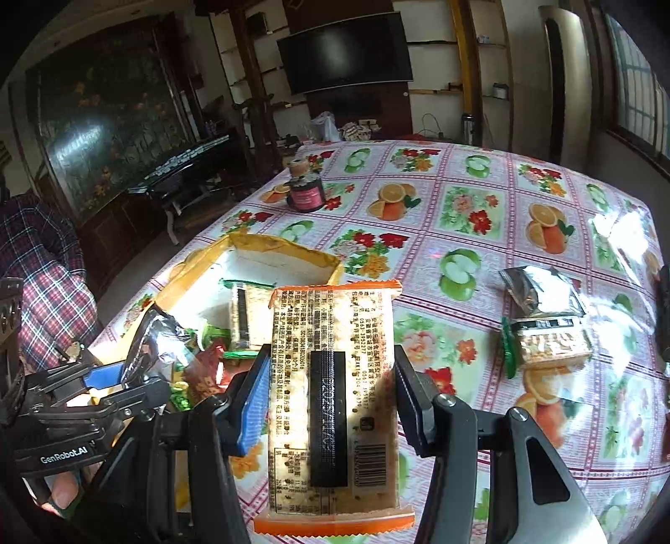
camera to the point at (488, 88) distance pls
In metres, please. Number only.
=> 1.28
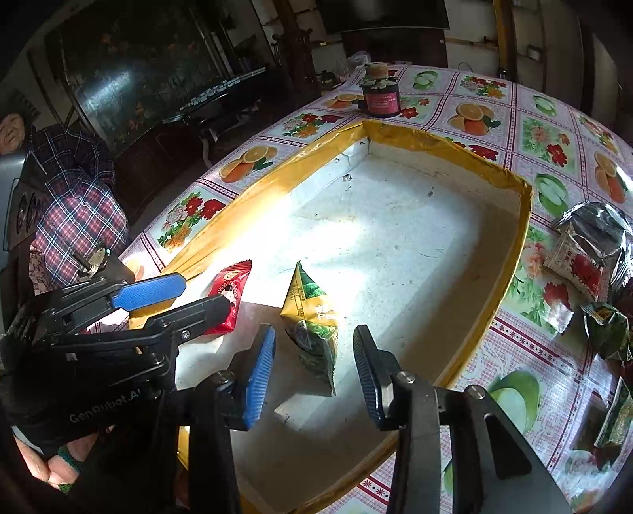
camera to the point at (162, 143) distance pls
In metres, please. Number only.
=> 2.07
